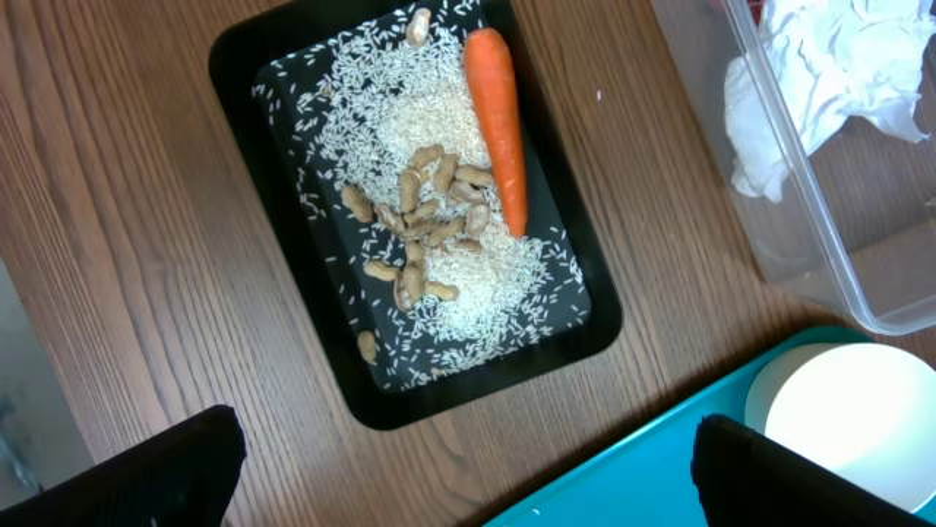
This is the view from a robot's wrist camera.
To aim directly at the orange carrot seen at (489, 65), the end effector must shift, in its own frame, up.
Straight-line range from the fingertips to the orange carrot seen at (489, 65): 0.25 meters.
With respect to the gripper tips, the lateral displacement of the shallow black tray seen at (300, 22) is 0.11 meters to the left.
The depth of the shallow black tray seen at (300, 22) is 0.30 meters.
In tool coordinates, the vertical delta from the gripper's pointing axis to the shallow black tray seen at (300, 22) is 0.08 meters up.
